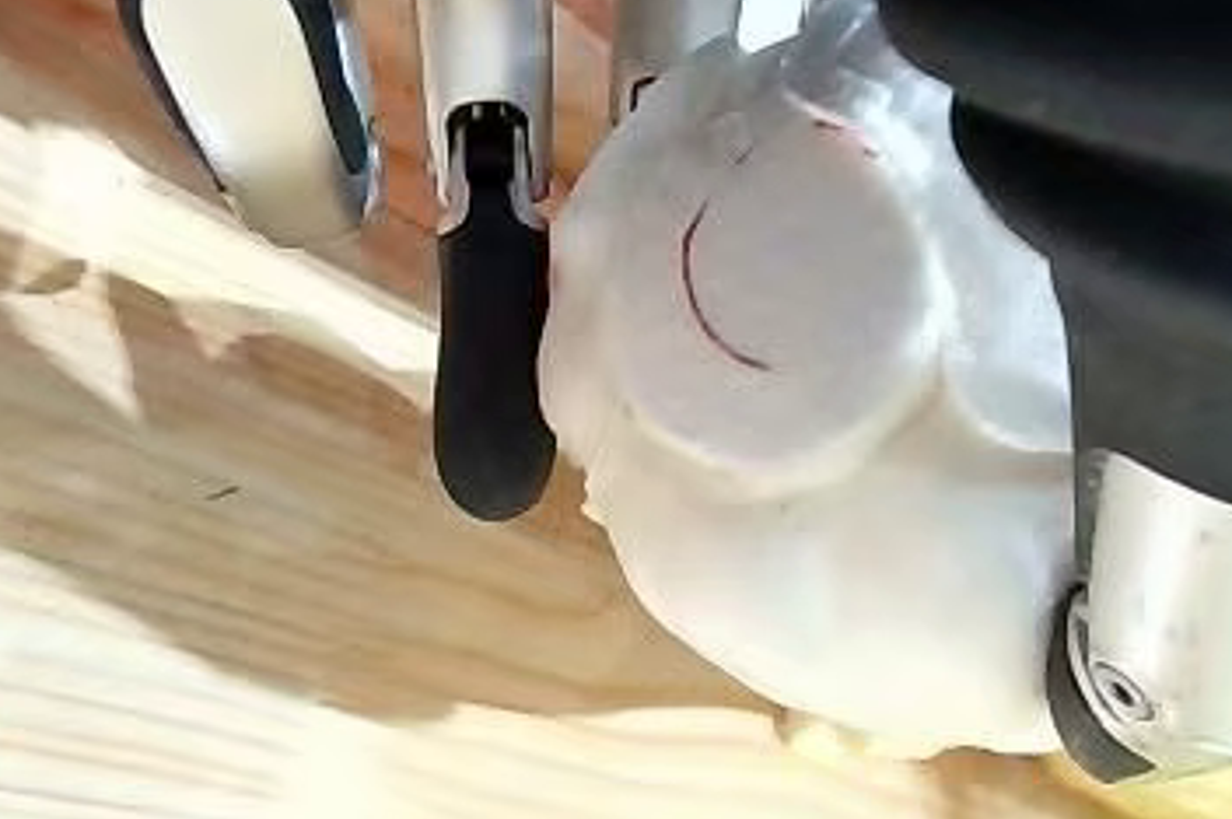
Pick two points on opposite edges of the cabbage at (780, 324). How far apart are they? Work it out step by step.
Real size ~ 8.5 cm
Endpoints: (651, 95), (1020, 750)
Size in pixels = sqrt((1020 - 651)**2 + (750 - 95)**2) = 752 px
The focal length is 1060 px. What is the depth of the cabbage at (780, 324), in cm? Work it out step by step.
Depth = focal length * real size / size in pixels = 1060 * 8.5 / 752 = 12.0 cm
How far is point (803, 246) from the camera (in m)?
0.11
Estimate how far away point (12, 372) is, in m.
0.14
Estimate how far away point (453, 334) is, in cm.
14.3
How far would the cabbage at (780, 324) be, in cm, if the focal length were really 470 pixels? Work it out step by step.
Depth = focal length * real size / size in pixels = 470 * 8.5 / 752 = 5.3 cm
